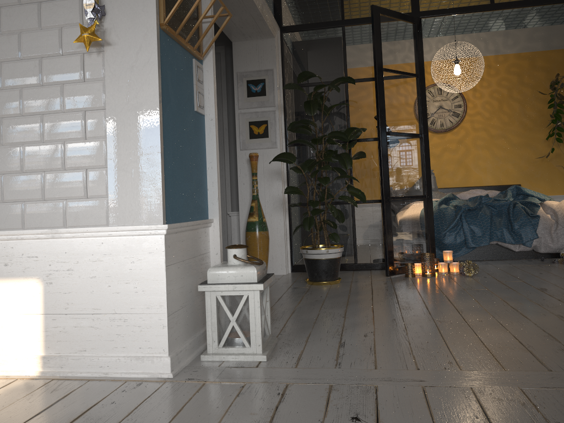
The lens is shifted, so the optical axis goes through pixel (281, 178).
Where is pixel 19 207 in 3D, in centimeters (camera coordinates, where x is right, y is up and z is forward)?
(-109, -12, 203)

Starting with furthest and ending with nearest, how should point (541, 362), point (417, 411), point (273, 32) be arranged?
point (273, 32) → point (541, 362) → point (417, 411)

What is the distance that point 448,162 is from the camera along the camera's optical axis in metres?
7.00

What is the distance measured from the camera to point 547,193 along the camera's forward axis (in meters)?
6.75

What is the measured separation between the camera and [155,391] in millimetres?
1766

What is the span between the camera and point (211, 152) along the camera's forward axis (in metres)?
2.51

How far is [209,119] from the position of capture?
99.1 inches

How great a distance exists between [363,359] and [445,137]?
5561 millimetres

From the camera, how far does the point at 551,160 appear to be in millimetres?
6758

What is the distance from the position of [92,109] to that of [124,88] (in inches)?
6.6

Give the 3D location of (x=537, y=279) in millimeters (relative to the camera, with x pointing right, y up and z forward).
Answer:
(1918, -760, 3653)

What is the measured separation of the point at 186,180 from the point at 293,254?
2595mm

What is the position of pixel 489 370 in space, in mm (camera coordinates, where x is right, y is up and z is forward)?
(773, -716, 1816)

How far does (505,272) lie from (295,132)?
2.14 metres

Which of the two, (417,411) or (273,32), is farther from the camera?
(273,32)

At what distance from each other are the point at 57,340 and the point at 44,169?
0.71 m

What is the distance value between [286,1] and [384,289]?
114 inches

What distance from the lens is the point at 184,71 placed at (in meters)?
2.27

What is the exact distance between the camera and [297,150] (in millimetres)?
4689

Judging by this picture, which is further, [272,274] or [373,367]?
[272,274]

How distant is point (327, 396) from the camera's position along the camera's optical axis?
64.7 inches

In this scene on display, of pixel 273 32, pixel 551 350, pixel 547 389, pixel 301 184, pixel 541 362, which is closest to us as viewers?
pixel 547 389

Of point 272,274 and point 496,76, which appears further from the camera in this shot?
point 496,76
